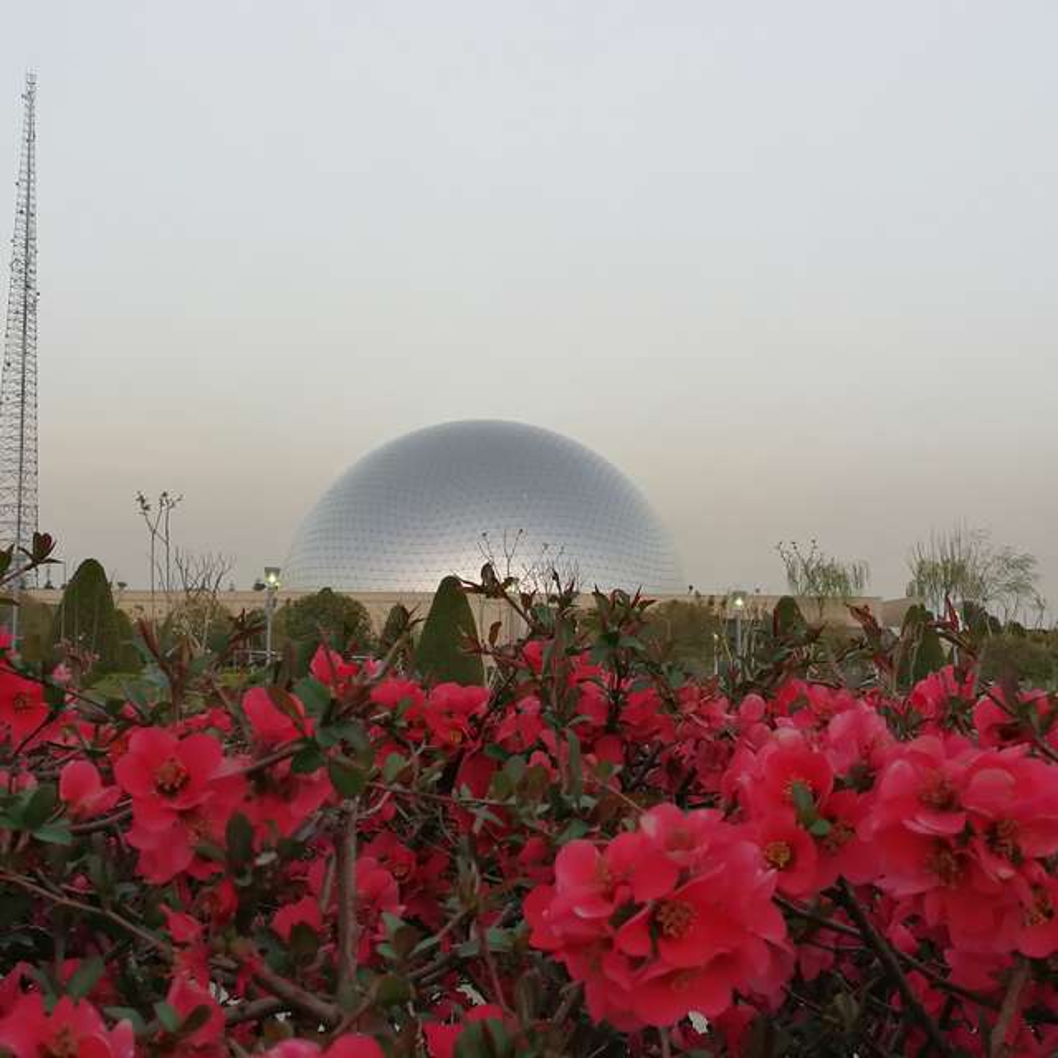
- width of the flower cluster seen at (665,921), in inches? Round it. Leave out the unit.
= 4
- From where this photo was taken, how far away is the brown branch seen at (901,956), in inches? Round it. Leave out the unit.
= 26
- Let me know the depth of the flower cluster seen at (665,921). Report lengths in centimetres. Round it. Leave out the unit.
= 62
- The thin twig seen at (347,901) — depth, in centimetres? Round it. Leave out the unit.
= 65
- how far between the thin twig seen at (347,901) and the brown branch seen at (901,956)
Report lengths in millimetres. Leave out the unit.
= 226
